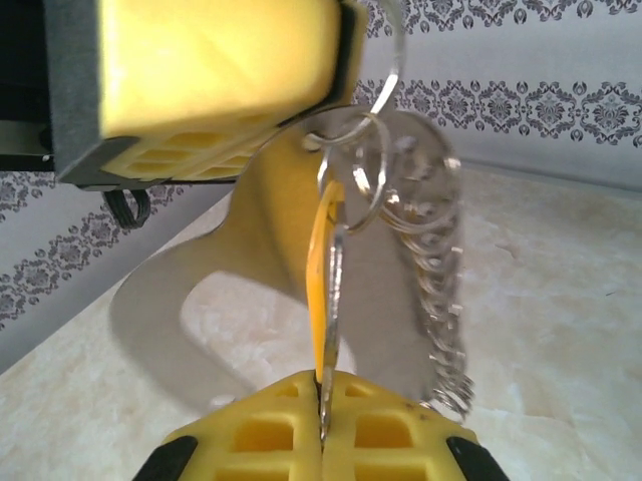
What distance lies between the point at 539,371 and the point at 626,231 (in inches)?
6.99

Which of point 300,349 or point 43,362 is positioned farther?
point 43,362

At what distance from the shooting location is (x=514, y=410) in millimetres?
305

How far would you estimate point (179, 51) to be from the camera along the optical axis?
0.058 metres

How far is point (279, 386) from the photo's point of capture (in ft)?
0.270

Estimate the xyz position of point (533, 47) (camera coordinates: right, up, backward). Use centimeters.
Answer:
(22.5, 20.9, -41.4)

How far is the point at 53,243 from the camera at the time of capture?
2.069 feet

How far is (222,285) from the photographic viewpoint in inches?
21.85

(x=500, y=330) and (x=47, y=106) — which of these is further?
(x=500, y=330)

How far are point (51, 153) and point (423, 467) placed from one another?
12.2 cm

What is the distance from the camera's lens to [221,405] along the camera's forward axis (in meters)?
0.406

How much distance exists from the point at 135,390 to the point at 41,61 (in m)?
0.457

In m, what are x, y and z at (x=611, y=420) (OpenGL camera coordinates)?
(0.206, -0.125, -0.277)

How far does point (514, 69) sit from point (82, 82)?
0.488 metres

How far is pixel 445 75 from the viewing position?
0.512 metres

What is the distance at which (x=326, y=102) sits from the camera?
6.2 centimetres

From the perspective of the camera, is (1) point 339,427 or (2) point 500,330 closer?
(1) point 339,427
